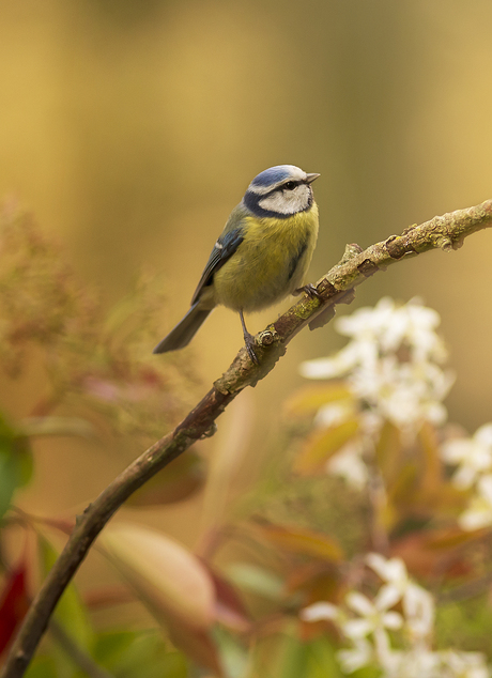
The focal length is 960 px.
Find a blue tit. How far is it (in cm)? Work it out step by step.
Position in the image: (257, 252)
Edges: (165, 351), (312, 173)
Span in pixels = √((312 - 165)² + (351 - 173)²) = 231 px
Actual span ≈ 10.5 cm
Depth = focal length × actual span / span in pixels = 960 × 10.5 / 231 = 43.6 cm
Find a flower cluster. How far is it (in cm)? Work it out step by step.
Position in the image: (384, 379)
Edges: (343, 475), (416, 299)
Span in pixels = √((416 - 343)² + (475 - 299)²) = 191 px
Actual span ≈ 9.0 cm
Depth = focal length × actual span / span in pixels = 960 × 9.0 / 191 = 45.2 cm
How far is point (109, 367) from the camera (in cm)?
41.8
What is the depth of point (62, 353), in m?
0.419
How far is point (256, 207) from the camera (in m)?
0.447
